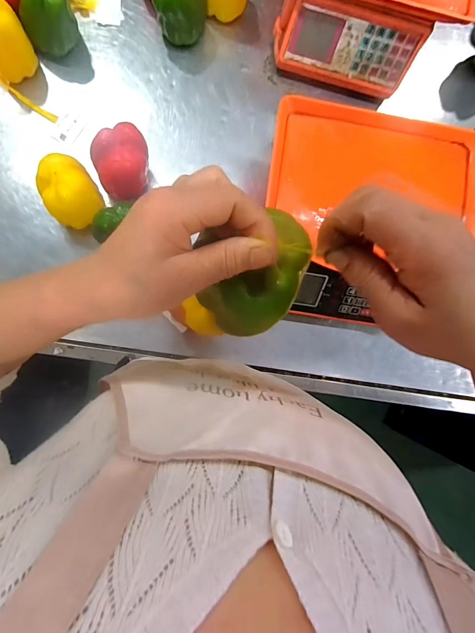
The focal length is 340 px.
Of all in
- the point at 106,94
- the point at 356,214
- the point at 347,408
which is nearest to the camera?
the point at 356,214

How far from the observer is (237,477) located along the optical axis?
216mm

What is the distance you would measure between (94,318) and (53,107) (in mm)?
492

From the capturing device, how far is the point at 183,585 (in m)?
0.160

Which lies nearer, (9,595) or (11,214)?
(9,595)

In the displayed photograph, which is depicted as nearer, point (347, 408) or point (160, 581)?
point (160, 581)

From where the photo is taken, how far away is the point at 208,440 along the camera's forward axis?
0.226 m

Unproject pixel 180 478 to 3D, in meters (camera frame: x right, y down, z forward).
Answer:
(-0.036, 0.094, 0.204)

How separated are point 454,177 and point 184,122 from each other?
40.8cm

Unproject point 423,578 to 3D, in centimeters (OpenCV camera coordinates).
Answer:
(9.7, 13.9, 20.4)

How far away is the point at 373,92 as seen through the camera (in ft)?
1.875

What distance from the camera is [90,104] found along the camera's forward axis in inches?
19.98

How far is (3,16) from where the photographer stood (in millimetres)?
408

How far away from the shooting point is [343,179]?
46.9 cm

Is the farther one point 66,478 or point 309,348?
point 309,348

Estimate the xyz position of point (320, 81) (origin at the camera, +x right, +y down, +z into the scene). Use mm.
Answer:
(133, -399, 562)

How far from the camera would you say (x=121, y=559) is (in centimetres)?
16.1

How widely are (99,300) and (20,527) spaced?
0.400ft

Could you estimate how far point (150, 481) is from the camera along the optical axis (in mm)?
196

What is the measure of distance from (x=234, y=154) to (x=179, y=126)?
102 millimetres

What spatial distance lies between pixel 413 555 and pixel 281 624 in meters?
0.096

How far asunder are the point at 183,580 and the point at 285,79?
2.247 ft

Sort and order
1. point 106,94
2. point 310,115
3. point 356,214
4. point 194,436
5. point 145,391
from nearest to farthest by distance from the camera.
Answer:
point 356,214, point 194,436, point 145,391, point 310,115, point 106,94
